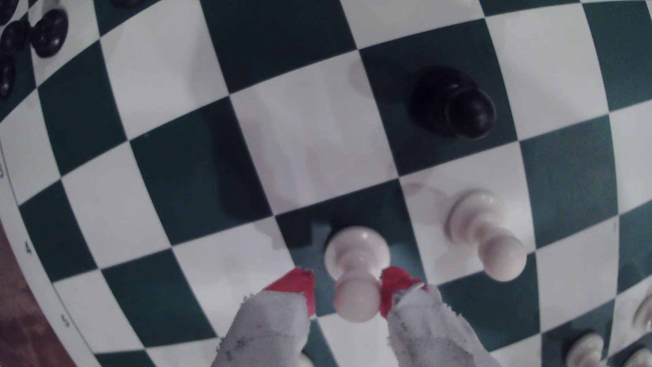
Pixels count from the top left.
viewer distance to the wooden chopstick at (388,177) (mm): no wooden chopstick visible
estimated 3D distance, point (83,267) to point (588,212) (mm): 178
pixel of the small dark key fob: not found
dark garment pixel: not in the image
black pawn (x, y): (454,102)
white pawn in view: yes
